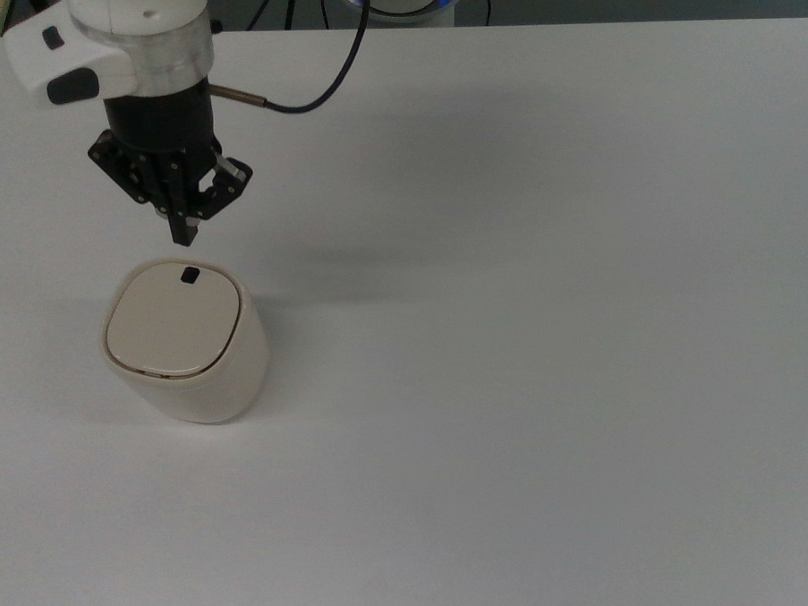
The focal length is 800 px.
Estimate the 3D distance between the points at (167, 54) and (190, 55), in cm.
1.6
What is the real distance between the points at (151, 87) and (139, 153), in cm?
9.4
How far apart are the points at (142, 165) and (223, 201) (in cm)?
6.5
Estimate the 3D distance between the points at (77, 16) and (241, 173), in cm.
16.5
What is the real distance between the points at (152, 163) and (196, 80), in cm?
10.3
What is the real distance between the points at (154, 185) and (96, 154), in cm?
4.9
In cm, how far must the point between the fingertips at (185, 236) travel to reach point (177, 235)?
1.6
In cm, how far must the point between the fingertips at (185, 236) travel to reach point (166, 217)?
2.9
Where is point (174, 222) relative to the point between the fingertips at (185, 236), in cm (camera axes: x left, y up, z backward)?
-0.1, 0.9, 2.8
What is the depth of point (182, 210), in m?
0.658
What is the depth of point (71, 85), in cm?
50.5
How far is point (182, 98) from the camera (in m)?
0.554
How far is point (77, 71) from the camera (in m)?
0.500
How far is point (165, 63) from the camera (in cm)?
51.8
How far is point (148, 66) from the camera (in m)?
0.514
